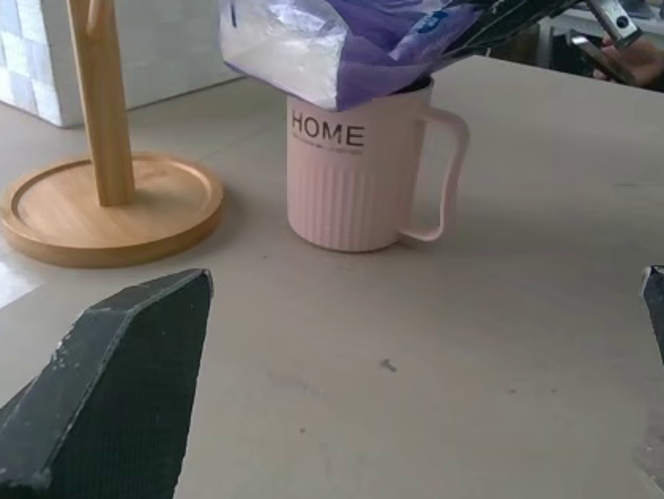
lens-to-mug @ (358, 172) distance - 12.7 inches
lens-to-pixel (275, 450) distance - 9.0 inches
lens-to-pixel (530, 348) distance - 11.2 inches
lens-to-pixel (570, 258) distance - 14.0 inches
lens-to-pixel (407, 106) distance - 12.0 inches
lens-to-pixel (404, 359) distance - 10.8 inches
